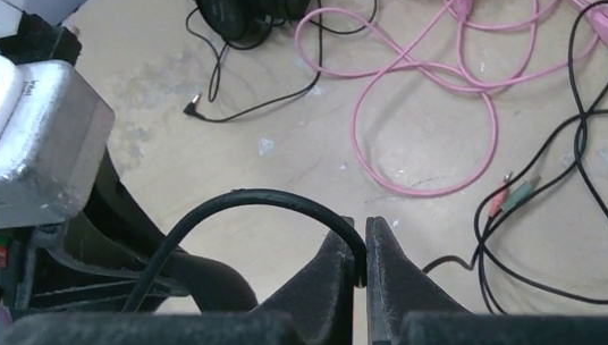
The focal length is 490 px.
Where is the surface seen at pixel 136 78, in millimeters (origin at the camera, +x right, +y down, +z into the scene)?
(-186, -105, 581)

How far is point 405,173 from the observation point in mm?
419

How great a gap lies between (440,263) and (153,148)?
32.3 centimetres

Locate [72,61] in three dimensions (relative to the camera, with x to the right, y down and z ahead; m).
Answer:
(-0.068, -0.033, 0.155)

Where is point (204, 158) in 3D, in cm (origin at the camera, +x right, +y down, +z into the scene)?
(-9.7, -1.4, 51.0)

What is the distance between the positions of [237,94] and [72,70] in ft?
1.225

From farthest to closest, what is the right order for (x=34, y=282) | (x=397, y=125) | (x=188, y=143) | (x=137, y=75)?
(x=137, y=75) → (x=188, y=143) → (x=397, y=125) → (x=34, y=282)

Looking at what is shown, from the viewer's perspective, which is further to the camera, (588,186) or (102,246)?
(588,186)

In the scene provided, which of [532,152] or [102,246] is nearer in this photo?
[102,246]

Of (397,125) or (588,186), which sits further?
(397,125)

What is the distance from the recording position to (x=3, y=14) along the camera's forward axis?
14.7cm

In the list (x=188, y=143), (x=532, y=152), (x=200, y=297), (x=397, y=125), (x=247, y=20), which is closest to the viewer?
(x=200, y=297)

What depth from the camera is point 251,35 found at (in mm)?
520

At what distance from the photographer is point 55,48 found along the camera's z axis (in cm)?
14.9

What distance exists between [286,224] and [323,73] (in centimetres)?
15.0

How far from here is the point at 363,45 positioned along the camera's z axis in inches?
18.58

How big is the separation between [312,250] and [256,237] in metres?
0.057

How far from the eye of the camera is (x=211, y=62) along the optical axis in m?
0.543

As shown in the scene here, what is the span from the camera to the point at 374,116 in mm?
446

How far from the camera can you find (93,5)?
2.132ft

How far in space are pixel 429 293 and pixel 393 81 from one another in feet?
1.258

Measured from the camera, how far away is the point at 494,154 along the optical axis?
39.0cm

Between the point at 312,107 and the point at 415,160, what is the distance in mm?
117
